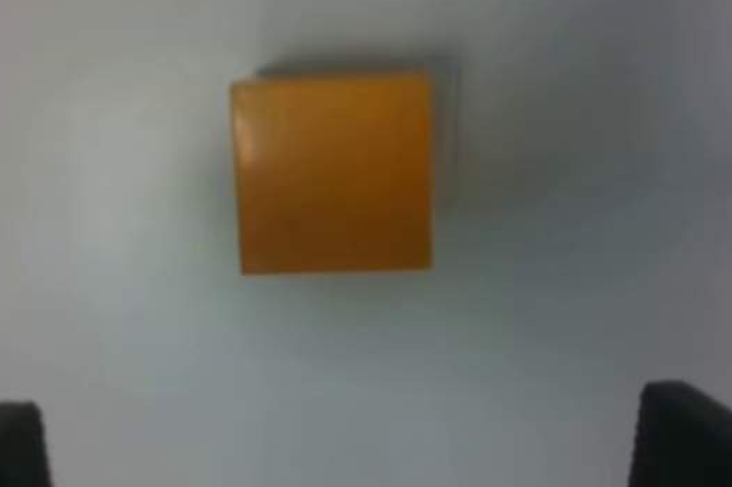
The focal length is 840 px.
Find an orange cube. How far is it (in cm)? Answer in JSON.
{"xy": [333, 172], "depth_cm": 16.8}
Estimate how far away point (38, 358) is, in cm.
22.2
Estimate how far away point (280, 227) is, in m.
0.172
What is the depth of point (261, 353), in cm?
21.8
